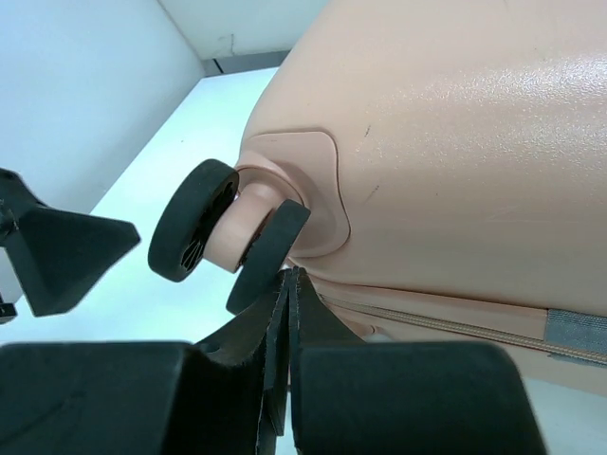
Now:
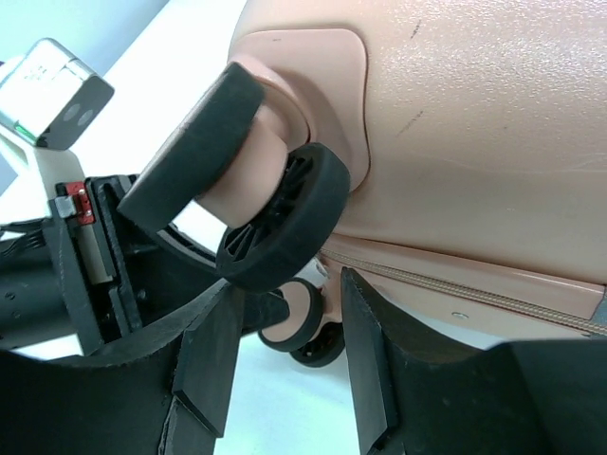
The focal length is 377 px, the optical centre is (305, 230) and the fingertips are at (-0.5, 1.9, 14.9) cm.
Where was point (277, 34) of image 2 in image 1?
[273, 136]
